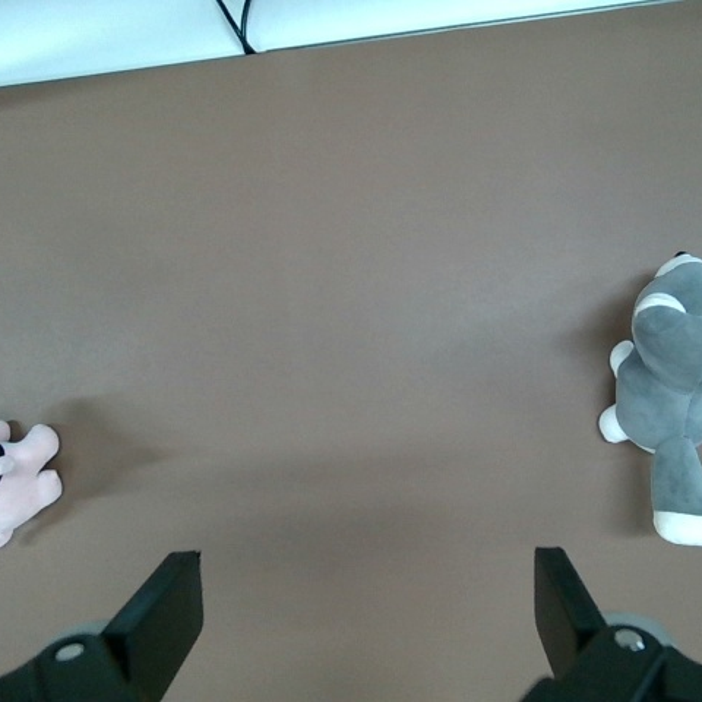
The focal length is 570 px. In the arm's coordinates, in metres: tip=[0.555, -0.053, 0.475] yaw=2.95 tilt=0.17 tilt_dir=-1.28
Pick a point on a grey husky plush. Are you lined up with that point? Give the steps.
Grey husky plush: pixel (691, 385)
Where the gripper would land: (426, 419)
Offset right in the image ~ 0.244 m
Offset up in the image ~ 0.038 m
Image right, in the arm's axes = (cos(yaw), sin(yaw)) = (cos(2.95), sin(2.95)) = (-0.982, 0.190)
Image up, in the arm's axes = (-sin(yaw), cos(yaw)) = (-0.190, -0.982)
Move = offset right * image right + offset up * image up = 0.244 * (-0.982, 0.190) + 0.038 * (-0.190, -0.982) = (-0.247, 0.009) m
Goal = tip + move = (0.555, -0.053) + (-0.247, 0.009) = (0.308, -0.044) m
Distance to move = sqrt((-0.247)**2 + 0.009**2) = 0.247 m
Lined up (within 0.02 m)? 0.247 >= 0.02, so no
